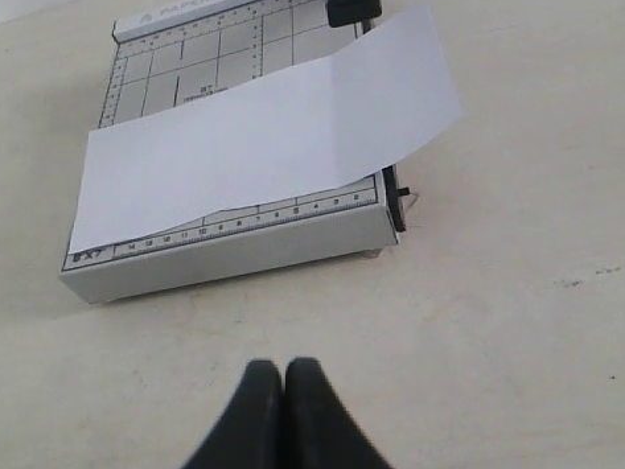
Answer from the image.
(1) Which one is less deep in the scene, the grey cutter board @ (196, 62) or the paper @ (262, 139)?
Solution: The paper.
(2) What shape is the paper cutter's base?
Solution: Rectangular
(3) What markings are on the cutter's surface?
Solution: It has dark grid lines and a numbered ruler scale.
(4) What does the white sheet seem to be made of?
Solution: Thin paper
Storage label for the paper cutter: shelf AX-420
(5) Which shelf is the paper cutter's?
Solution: The paper cutter goes on shelf AX-420.
